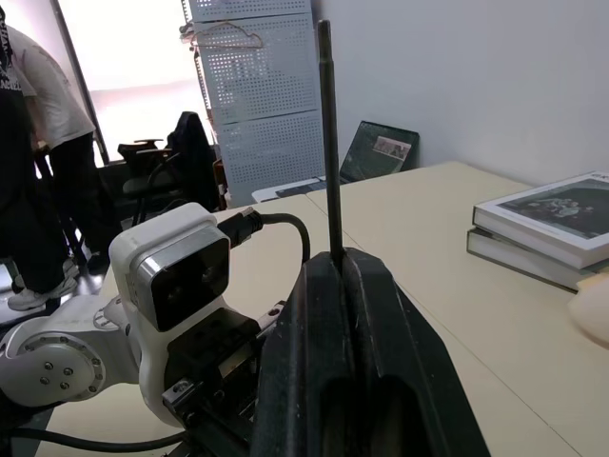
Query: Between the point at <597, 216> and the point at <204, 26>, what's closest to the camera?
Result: point at <597, 216>
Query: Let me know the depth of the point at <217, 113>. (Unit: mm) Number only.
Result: 1434
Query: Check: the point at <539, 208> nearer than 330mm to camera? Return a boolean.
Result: False
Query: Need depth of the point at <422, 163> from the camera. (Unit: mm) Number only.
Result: 999
